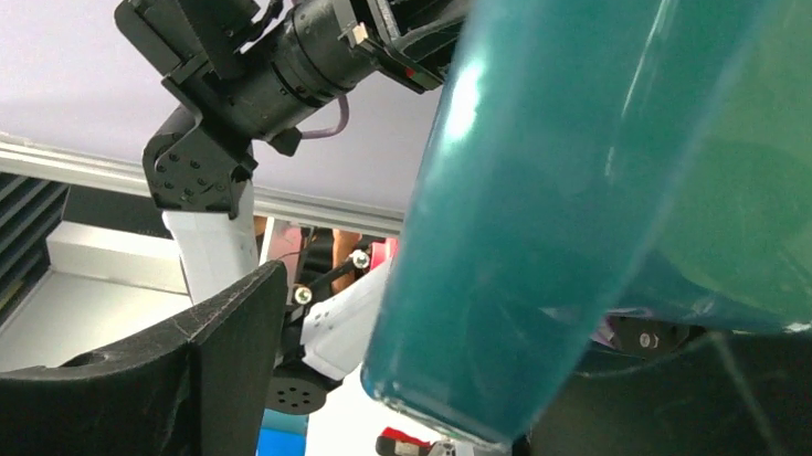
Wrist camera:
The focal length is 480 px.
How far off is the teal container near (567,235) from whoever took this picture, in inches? 2.5 in
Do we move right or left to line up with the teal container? right
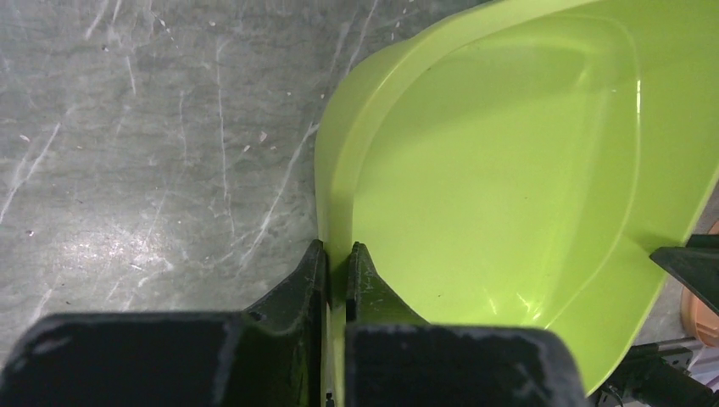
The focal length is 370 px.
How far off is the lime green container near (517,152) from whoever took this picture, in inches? 10.3 in
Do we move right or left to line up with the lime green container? right
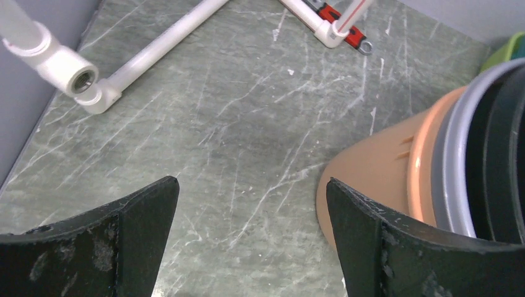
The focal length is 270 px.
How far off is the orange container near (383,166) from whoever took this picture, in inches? 10.7 in
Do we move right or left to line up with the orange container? right
